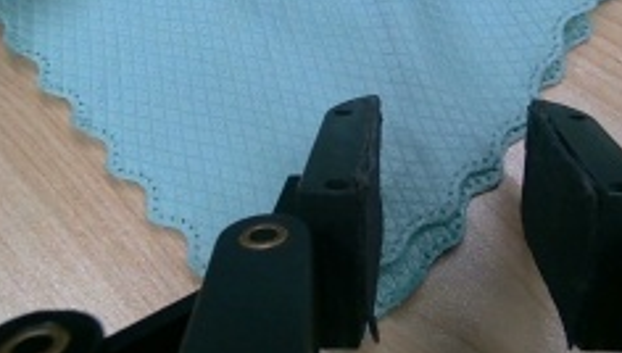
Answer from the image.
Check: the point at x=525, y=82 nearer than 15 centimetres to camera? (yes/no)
yes
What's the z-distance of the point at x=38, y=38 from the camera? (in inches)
That's 5.5 inches.
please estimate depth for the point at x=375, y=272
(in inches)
Roughly 3.2 inches from the viewpoint.
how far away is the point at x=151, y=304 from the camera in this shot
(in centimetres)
11.1 centimetres.
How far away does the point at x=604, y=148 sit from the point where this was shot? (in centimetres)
It's about 7.3 centimetres away.
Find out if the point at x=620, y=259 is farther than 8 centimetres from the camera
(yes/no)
no
